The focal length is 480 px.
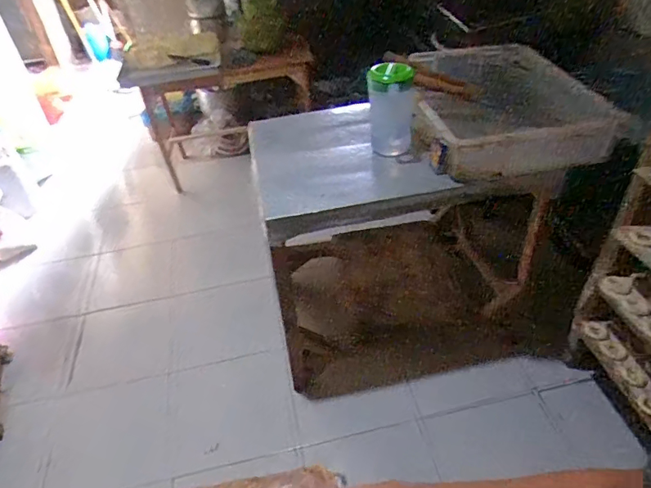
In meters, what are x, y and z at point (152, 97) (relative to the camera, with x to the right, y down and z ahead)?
(-0.937, -0.796, 2.592)

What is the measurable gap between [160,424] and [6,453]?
1.688ft

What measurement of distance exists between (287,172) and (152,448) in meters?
1.004

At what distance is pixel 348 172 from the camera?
1.428 meters

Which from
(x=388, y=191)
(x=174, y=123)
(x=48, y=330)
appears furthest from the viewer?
(x=174, y=123)

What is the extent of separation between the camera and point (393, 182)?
1478 mm

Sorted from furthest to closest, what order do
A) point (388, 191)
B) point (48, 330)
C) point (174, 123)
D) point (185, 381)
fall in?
point (174, 123) → point (48, 330) → point (185, 381) → point (388, 191)

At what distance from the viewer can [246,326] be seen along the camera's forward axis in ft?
6.615

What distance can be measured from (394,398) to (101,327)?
3.950 ft

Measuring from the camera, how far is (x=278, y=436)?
158.8cm

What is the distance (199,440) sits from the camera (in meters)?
1.583

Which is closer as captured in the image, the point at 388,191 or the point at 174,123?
the point at 388,191

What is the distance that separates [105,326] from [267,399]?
793 millimetres

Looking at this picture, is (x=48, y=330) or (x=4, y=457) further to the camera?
(x=48, y=330)

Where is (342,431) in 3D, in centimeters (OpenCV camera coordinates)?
(5.7, 63.4, 161.4)

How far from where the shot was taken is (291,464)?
155.4 cm

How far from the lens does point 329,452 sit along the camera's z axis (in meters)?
1.589

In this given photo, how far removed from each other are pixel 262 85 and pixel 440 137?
1518 millimetres

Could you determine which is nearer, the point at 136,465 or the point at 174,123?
the point at 136,465

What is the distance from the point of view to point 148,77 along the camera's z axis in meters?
2.463

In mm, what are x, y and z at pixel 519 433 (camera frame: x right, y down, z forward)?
(698, 680, 1718)

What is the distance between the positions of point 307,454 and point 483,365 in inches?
27.42

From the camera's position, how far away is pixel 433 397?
1.684 meters
